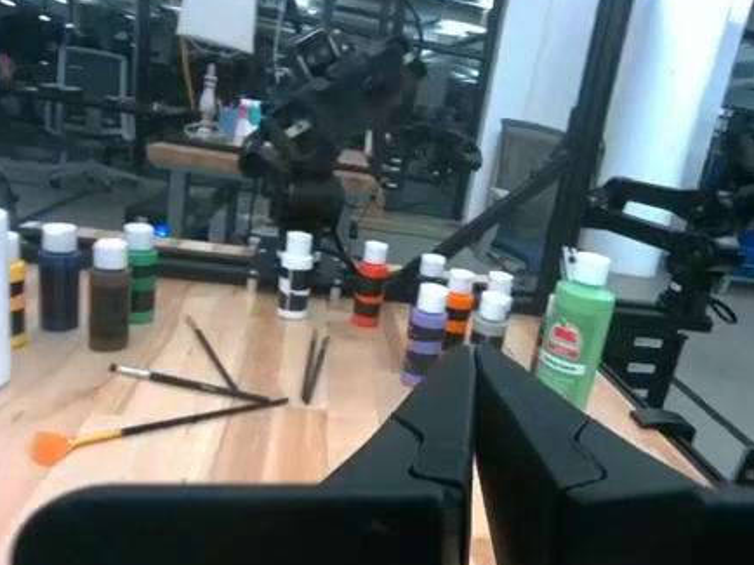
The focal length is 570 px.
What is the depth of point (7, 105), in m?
4.103
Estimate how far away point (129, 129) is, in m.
4.448
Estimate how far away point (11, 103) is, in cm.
409.5
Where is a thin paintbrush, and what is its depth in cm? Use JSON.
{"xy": [143, 374], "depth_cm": 48.0}
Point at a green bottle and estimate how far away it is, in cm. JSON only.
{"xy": [575, 327], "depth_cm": 46.7}
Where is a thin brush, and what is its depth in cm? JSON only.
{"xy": [54, 445], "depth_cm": 37.6}
